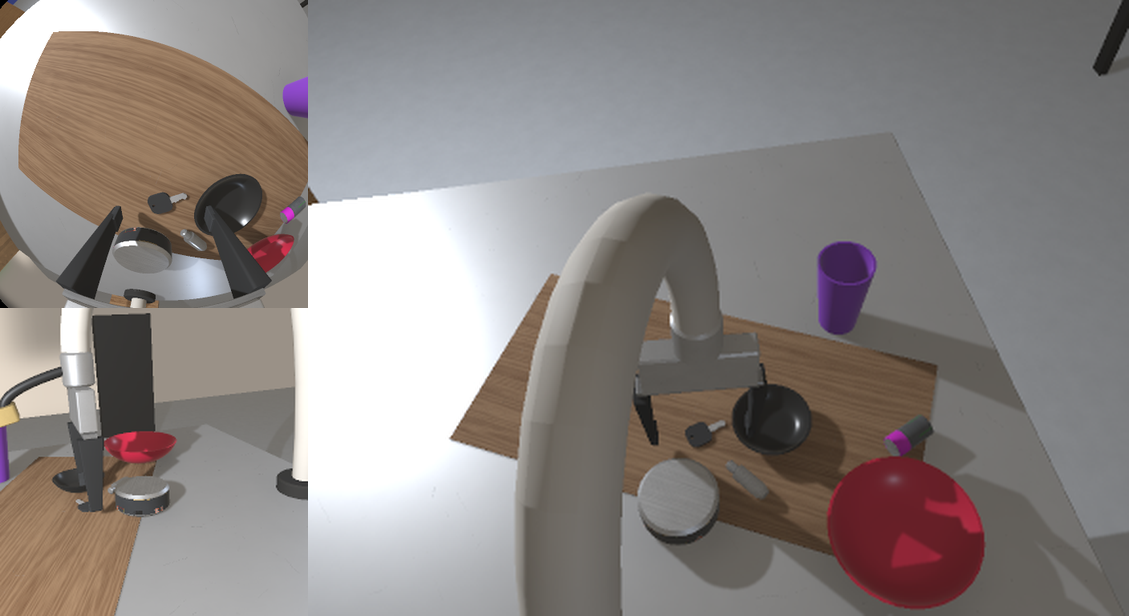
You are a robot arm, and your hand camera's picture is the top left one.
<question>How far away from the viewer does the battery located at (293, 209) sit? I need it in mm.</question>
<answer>127mm</answer>
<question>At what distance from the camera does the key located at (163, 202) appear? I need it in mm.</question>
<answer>157mm</answer>
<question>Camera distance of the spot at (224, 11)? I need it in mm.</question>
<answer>96mm</answer>
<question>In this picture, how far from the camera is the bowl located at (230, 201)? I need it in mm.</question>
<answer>148mm</answer>
